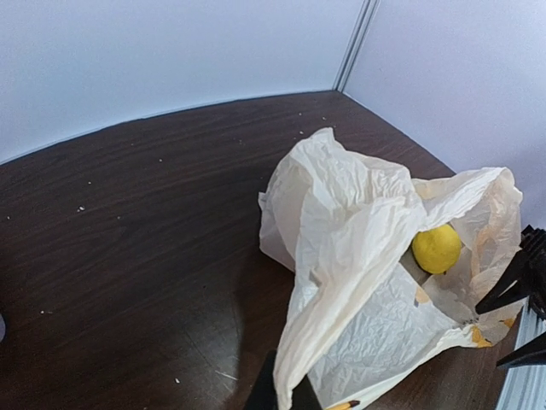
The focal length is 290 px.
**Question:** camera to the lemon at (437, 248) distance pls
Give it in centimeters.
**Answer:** 33.7

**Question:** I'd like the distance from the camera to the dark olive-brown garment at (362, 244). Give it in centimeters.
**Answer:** Not in this picture.

